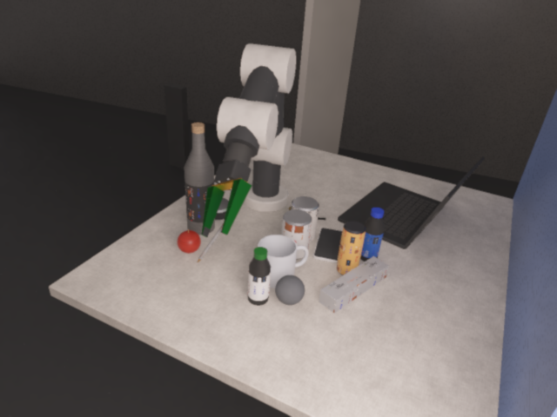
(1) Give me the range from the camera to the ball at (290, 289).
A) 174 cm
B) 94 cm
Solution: B
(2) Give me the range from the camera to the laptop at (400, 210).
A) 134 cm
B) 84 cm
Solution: A
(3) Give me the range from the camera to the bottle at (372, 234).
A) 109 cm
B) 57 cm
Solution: A
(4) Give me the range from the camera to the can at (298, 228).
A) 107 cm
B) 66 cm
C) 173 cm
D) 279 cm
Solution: A
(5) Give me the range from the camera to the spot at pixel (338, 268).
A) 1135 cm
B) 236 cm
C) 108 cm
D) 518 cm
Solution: C
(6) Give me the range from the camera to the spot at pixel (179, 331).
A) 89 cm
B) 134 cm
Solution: A
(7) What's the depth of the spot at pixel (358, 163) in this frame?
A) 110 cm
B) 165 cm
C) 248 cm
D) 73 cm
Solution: B
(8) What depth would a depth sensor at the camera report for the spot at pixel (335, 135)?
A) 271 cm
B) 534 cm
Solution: A
